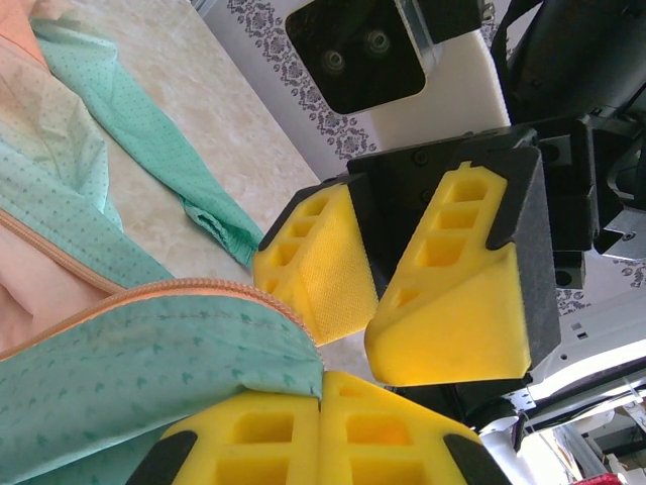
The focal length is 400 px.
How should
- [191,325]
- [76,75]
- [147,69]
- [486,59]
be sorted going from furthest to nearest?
[147,69] → [76,75] → [486,59] → [191,325]

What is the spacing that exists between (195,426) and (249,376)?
0.01m

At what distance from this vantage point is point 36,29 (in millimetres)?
357

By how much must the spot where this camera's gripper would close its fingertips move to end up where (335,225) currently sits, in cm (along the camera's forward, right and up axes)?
(4.6, 0.6, 4.1)

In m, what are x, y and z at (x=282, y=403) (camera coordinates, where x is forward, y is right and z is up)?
(0.074, -0.006, -0.029)

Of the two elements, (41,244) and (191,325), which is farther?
(41,244)

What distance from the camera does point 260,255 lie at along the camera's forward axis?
0.455 feet

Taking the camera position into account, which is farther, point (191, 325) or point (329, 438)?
point (191, 325)

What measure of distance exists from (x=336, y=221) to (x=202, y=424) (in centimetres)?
8.7

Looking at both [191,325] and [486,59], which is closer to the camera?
[191,325]

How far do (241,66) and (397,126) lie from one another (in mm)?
727

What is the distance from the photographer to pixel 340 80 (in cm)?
14.3

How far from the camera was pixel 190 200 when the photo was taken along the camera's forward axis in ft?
1.26

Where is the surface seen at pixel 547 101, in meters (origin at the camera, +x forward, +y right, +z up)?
(0.175, 0.103, 0.064)

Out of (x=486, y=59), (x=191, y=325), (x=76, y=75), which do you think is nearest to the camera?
(x=191, y=325)

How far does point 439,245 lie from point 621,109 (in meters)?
0.15

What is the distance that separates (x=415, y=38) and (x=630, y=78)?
10.9 centimetres

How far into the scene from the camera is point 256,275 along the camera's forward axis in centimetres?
13.2

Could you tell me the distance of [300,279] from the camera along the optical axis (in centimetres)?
12.4

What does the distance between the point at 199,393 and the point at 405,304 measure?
0.05 m

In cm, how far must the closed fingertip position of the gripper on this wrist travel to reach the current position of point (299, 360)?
1.6

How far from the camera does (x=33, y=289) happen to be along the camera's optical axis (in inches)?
8.45

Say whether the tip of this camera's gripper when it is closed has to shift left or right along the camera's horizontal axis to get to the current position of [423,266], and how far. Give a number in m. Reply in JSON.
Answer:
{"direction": "right", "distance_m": 0.025}

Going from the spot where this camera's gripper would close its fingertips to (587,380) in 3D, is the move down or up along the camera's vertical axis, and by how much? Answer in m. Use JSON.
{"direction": "down", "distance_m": 0.199}

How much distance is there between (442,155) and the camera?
0.460ft

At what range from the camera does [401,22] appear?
0.12 meters

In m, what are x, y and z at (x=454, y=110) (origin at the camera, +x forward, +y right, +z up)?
(0.141, 0.050, 0.048)
